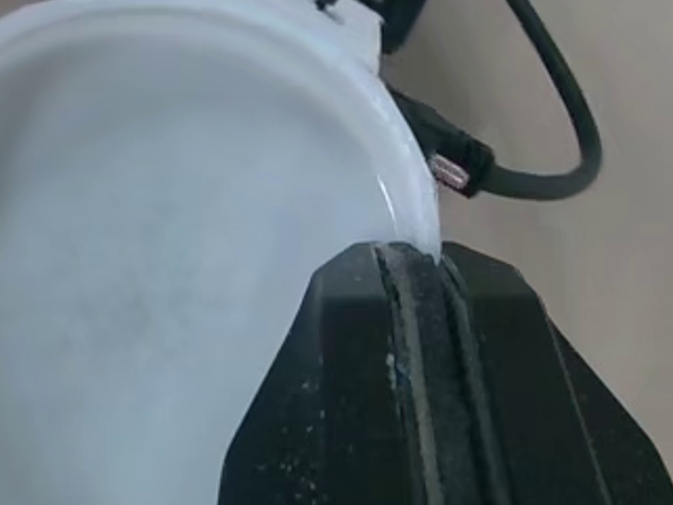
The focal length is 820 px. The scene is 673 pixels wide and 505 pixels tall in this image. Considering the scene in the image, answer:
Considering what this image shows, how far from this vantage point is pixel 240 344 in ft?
0.369

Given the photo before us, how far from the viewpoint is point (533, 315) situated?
7.3 cm

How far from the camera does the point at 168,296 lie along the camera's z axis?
11.4 cm

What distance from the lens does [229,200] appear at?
0.367 ft

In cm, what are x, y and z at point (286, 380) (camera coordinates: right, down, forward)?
(-0.4, 1.0, 6.8)

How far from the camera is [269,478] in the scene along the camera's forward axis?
62 mm

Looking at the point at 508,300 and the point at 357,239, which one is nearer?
the point at 508,300

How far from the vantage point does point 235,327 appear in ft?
0.370

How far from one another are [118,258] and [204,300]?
0.013 meters

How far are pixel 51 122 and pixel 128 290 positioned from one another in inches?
0.98

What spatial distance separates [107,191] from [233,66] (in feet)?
0.082

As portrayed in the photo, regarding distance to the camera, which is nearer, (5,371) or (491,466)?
(491,466)

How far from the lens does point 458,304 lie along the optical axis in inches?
2.91

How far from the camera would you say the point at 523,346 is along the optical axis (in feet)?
0.229

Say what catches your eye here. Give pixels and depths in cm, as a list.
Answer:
- lid (84,319): 11.2 cm

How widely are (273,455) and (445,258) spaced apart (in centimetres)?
2.9

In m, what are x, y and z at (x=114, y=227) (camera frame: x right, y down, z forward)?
(-0.030, -0.003, 0.112)

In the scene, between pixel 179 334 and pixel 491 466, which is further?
pixel 179 334
